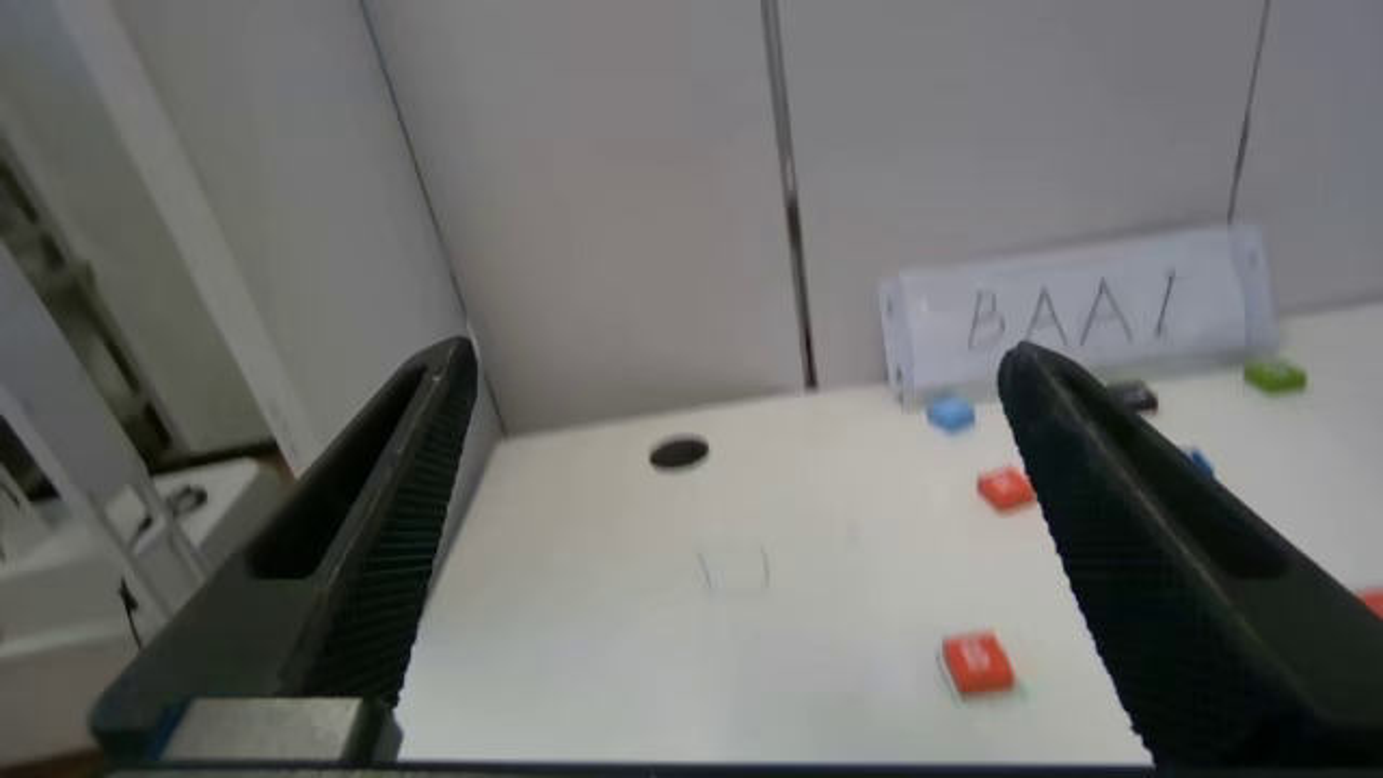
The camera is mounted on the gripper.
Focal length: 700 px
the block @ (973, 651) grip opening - 3.5 centimeters.
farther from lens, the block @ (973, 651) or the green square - The green square.
